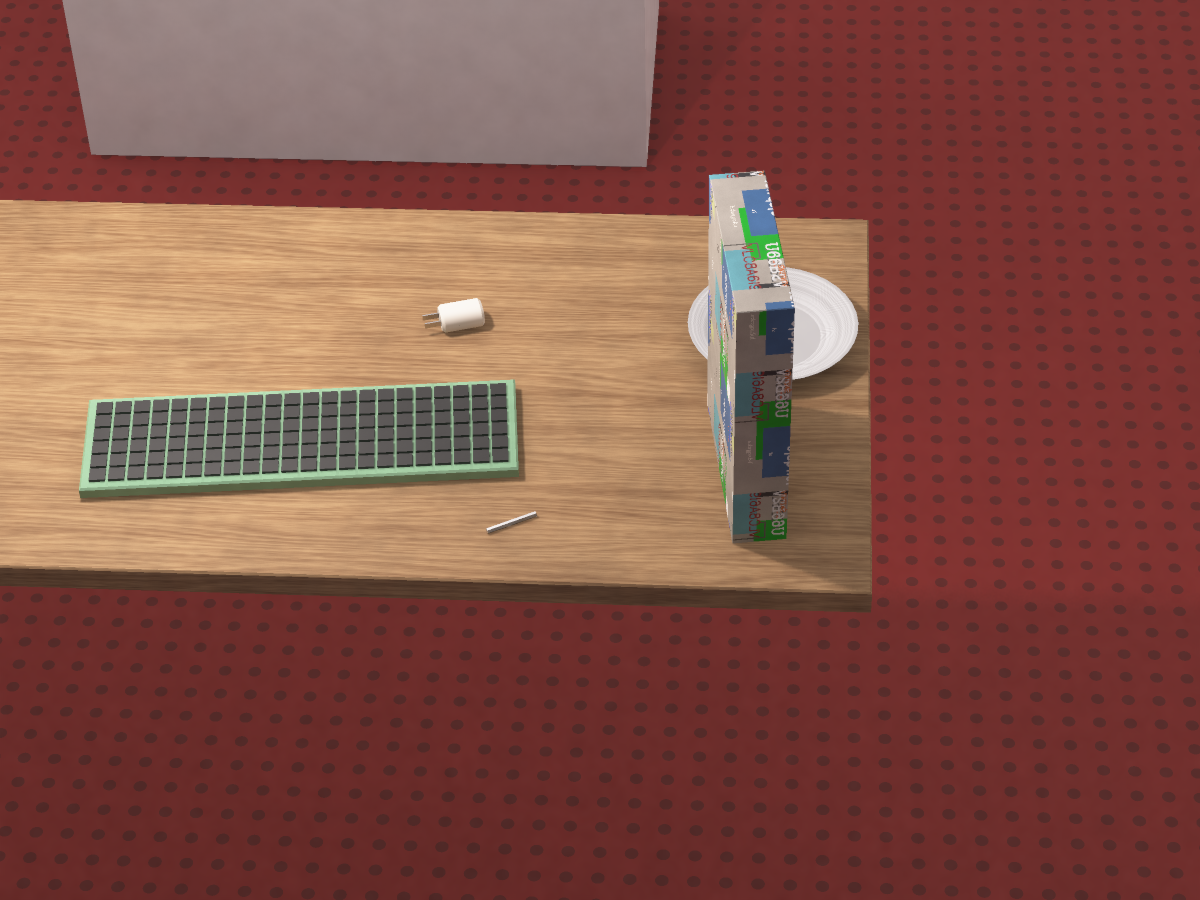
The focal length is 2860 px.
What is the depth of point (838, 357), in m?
2.923
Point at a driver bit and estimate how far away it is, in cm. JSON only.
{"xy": [511, 522], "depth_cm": 279.1}
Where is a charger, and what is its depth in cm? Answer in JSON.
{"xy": [457, 315], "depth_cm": 297.9}
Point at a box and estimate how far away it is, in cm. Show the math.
Pixel: (749, 355)
Opposite edges: (749, 541), (752, 172)
Span in pixels = √((752 - 749)² + (541 - 172)²) = 369 px
True span ≈ 35.7 cm
Depth = focal length · true span / span in pixels = 2860 · 35.7 / 369 = 276.7 cm
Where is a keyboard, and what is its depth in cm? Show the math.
Pixel: (300, 438)
Opposite edges: (84, 449), (516, 428)
Span in pixels = √((516 - 84)² + (449 - 428)²) = 433 px
True span ≈ 43.3 cm
Depth = focal length · true span / span in pixels = 2860 · 43.3 / 433 = 286.0 cm
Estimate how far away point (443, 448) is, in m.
2.848
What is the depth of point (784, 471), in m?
2.707
